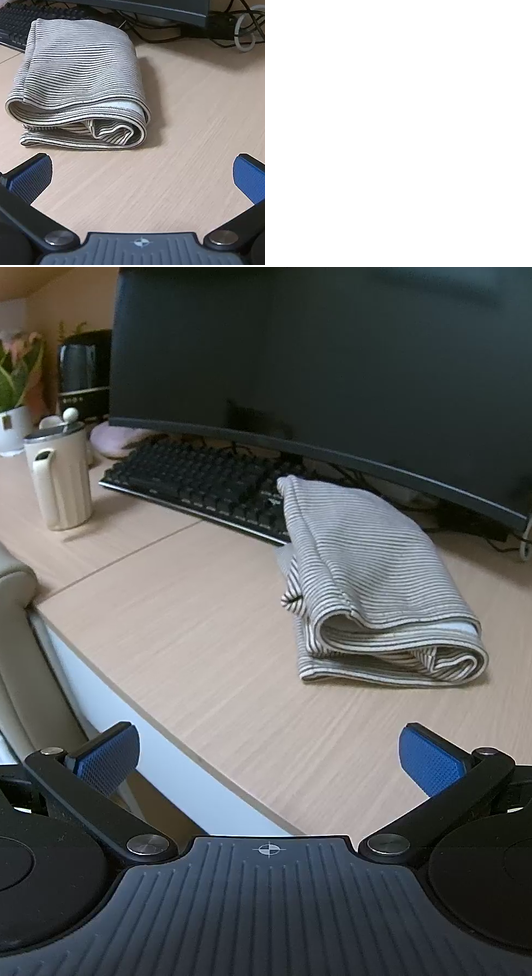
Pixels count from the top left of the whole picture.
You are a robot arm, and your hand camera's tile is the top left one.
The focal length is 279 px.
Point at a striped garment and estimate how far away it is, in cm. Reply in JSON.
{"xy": [79, 83], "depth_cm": 32.1}
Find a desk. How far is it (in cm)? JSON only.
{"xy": [214, 98], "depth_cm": 37.4}
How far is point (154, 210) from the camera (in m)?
0.234
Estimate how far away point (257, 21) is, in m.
0.453
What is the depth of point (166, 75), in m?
0.433
